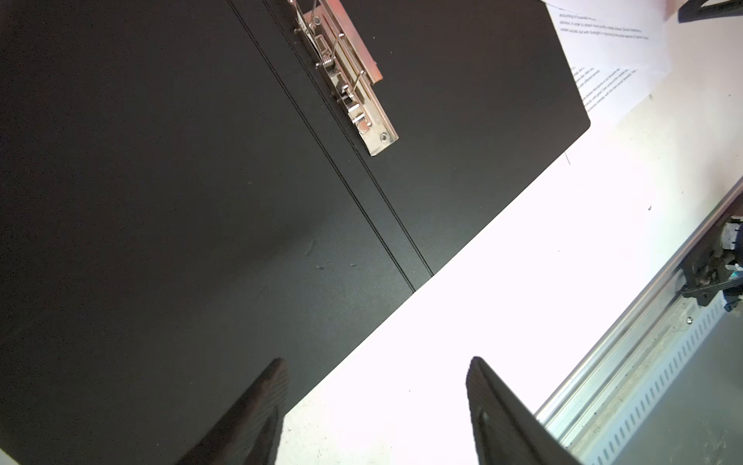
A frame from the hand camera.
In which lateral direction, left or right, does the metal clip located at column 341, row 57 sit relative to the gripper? Left
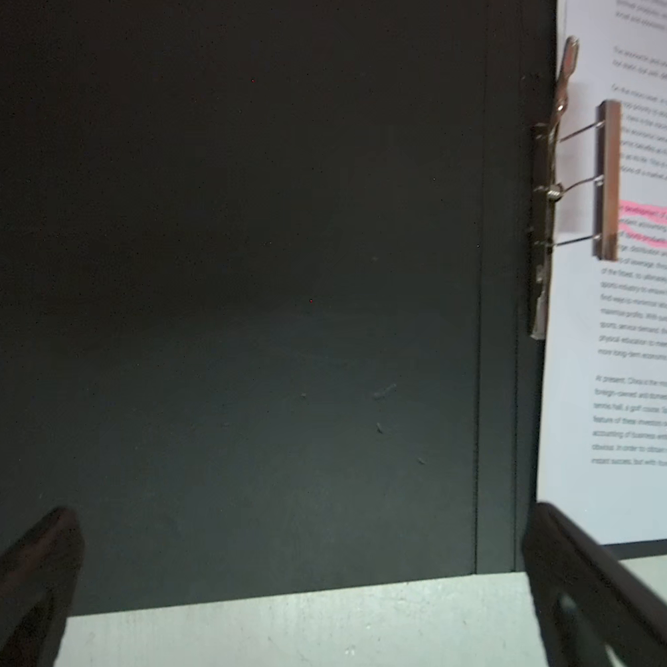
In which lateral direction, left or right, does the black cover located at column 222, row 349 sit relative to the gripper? Left
